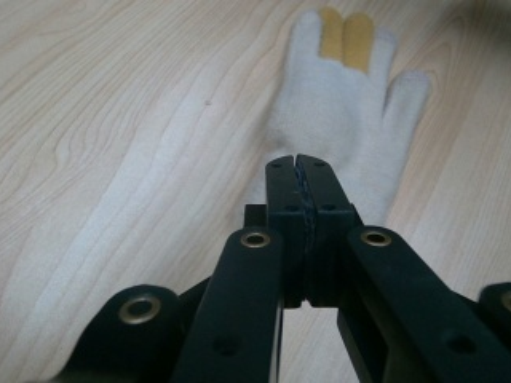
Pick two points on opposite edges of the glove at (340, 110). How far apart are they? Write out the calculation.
Real size ≈ 9.2 cm
Edge pixels: (280, 90), (412, 134)
Apparent size = sqrt((412 - 280)^2 + (134 - 90)^2) = 139 px
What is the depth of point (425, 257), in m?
0.20
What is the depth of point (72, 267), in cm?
17.3
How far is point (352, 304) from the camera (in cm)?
7.8
